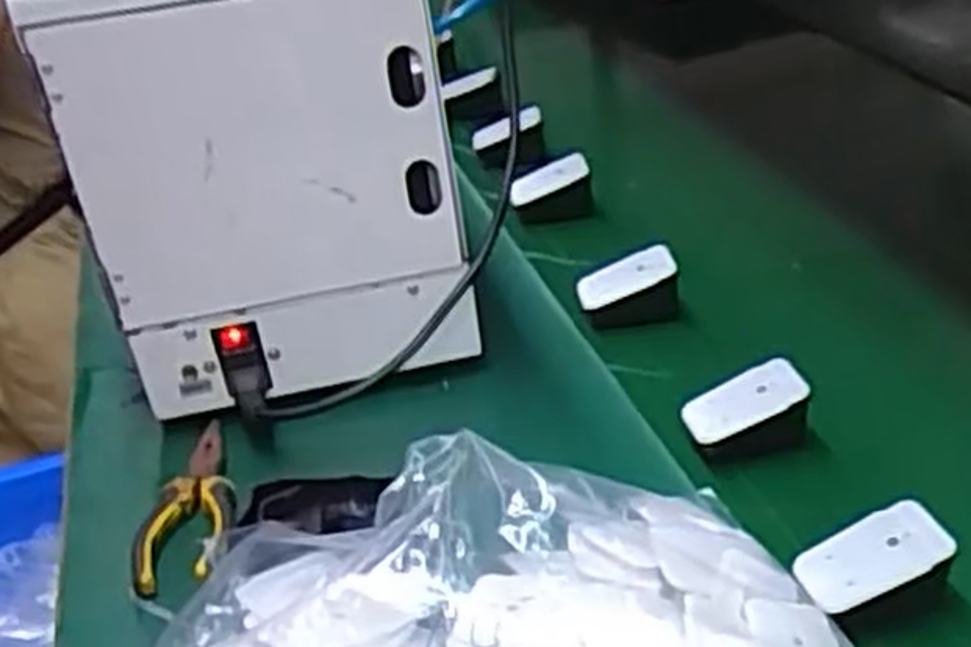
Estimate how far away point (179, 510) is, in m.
0.648
